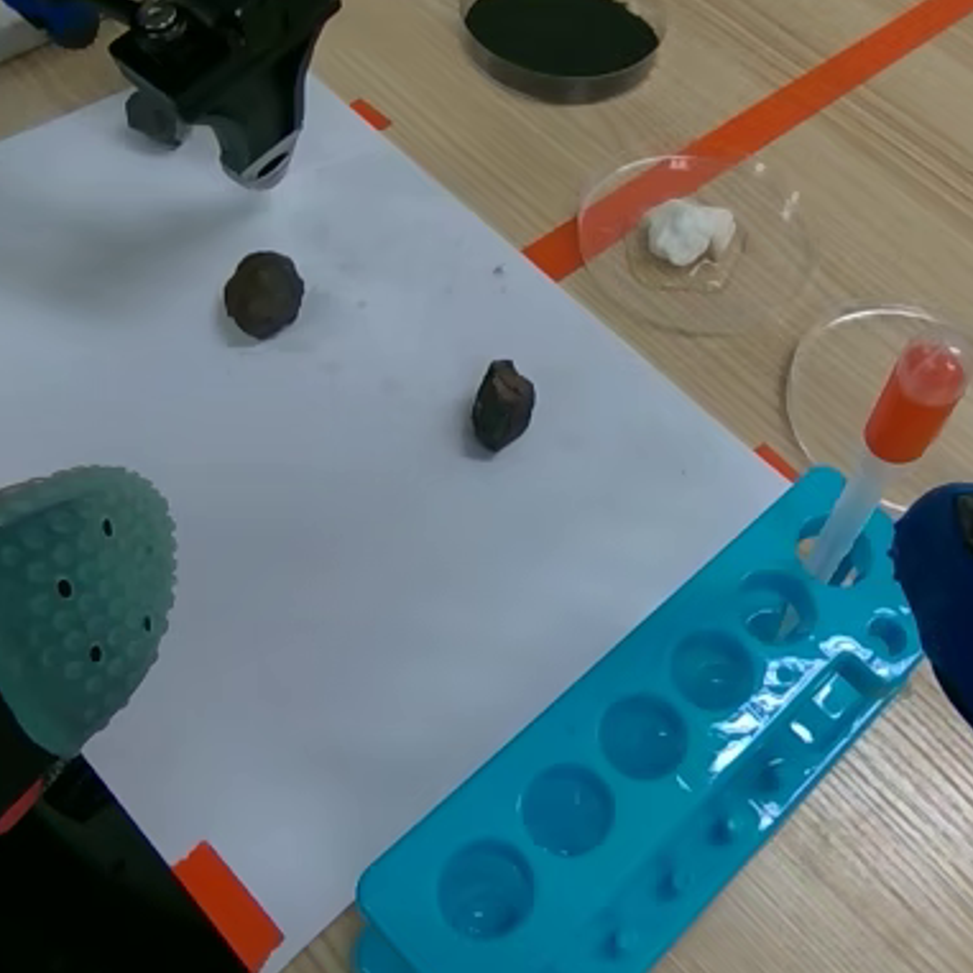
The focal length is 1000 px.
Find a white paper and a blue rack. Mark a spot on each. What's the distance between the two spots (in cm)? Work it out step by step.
White paper: pixel (397, 588), depth ≈ 29.7 cm
Blue rack: pixel (527, 905), depth ≈ 19.1 cm
Offset in the image plane ≈ 7.1 cm
Depth offset = 29.7 − 19.1 = 10.6 cm
Total distance = √(offset in the image plane² + depth offset²) = √(7.1² + 10.6²) = 12.8 cm
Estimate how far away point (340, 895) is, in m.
0.254
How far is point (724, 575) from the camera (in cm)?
23.2
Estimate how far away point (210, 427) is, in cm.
31.6
